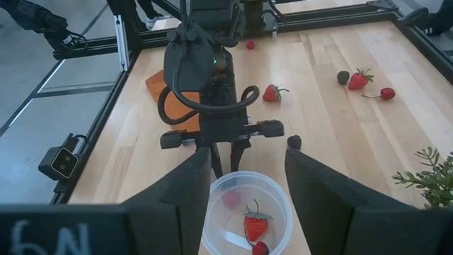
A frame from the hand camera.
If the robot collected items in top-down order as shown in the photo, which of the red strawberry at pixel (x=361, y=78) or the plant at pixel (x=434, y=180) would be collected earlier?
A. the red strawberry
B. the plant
A.
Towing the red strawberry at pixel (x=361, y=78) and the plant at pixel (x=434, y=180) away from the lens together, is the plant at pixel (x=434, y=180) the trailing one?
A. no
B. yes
B.
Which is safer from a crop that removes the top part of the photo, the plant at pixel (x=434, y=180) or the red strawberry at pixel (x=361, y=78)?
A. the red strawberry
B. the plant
B.
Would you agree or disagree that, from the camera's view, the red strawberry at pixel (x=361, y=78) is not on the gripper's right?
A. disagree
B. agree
A.
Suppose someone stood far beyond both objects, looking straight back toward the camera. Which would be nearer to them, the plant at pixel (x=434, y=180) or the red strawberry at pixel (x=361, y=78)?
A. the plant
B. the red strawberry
B.
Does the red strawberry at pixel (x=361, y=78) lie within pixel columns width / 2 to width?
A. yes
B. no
A.
